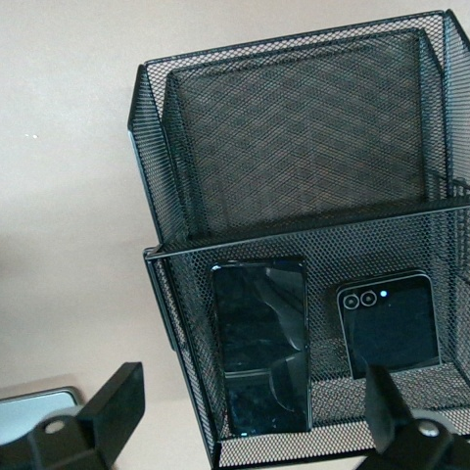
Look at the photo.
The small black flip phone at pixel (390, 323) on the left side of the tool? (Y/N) N.
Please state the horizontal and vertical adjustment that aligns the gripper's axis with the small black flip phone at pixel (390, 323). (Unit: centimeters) 9.4 cm to the right and 2.1 cm down.
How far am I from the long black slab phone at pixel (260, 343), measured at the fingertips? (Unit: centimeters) 13.5 cm.
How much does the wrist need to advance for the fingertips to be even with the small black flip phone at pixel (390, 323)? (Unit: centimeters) 12.3 cm.
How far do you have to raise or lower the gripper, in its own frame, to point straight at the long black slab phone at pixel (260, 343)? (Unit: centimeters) 3.9 cm down.
